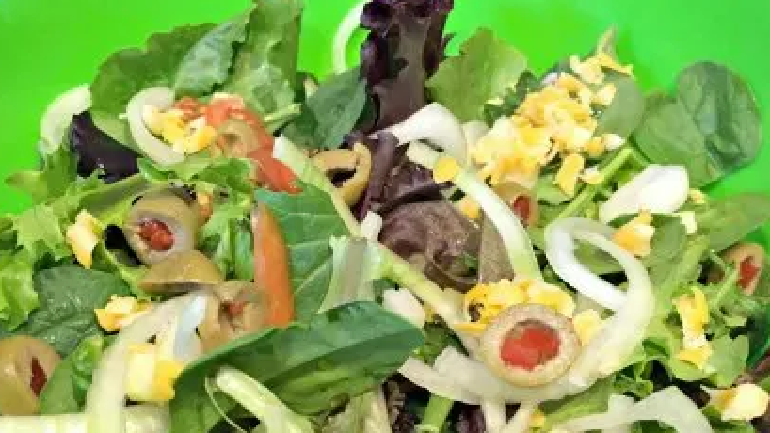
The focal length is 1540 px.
[request] What's the minimum gripper opening that fits around the pimento-stuffed olive near (529, 345)? (in cm)
[reply] Roughly 1.7cm.
